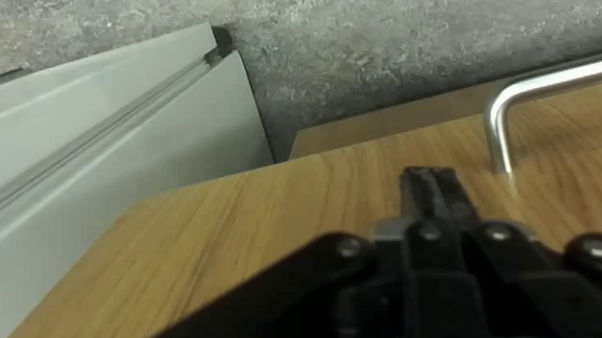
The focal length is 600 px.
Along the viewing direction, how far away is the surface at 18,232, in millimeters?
Close to 329 mm.

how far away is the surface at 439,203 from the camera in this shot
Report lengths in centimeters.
The depth is 14.3 cm.

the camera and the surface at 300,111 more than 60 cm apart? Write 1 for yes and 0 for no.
1

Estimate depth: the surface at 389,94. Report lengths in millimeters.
Looks like 966 mm.

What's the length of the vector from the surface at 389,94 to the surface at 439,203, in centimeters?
84.1 cm or so.

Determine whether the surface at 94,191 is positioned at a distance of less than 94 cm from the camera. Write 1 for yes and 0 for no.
1

